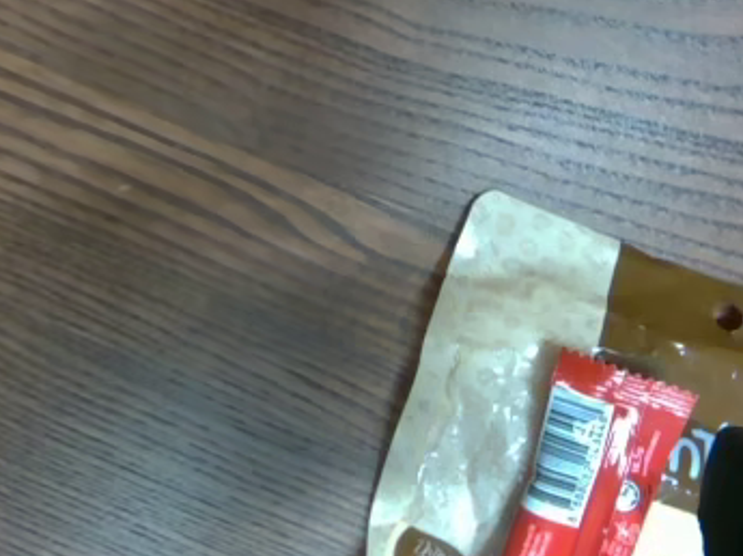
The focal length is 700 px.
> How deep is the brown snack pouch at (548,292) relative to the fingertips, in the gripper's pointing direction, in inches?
Approx. 4in.
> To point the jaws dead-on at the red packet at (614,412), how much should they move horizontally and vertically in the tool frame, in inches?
It's 3in to the right and 2in down.
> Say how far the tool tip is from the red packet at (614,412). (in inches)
About 4in from the red packet.
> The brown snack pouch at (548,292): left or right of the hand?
Right, judging by the image.
